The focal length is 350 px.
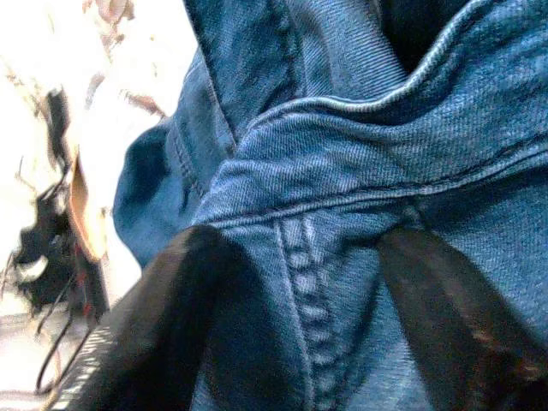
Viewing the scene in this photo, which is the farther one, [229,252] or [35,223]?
[35,223]

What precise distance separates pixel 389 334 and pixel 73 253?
0.59 metres

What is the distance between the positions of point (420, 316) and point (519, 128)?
0.05 m

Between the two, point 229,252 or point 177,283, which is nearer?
point 177,283

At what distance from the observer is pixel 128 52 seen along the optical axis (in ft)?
0.87

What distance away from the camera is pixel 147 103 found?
11.56 inches

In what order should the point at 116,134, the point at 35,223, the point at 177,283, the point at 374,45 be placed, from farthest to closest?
1. the point at 35,223
2. the point at 116,134
3. the point at 374,45
4. the point at 177,283

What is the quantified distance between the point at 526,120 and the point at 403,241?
0.04 m

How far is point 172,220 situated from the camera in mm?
227

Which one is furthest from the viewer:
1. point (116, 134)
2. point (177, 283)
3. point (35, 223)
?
point (35, 223)

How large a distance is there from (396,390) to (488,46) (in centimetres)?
8.8

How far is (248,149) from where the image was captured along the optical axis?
109mm

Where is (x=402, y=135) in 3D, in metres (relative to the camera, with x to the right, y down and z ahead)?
(0.032, -0.019, 0.088)

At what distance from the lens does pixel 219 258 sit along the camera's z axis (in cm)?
9.8

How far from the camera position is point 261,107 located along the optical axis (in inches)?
4.90

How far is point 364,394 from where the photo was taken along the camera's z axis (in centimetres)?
9.8

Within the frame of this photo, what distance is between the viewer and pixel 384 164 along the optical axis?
0.09 metres

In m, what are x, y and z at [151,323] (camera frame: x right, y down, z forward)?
(-0.022, 0.020, 0.062)

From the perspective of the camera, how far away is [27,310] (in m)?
0.62

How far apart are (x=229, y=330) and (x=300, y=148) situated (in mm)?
57

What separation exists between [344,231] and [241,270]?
33 millimetres

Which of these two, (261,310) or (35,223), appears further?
(35,223)

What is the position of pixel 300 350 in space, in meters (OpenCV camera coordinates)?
(0.008, 0.040, 0.099)
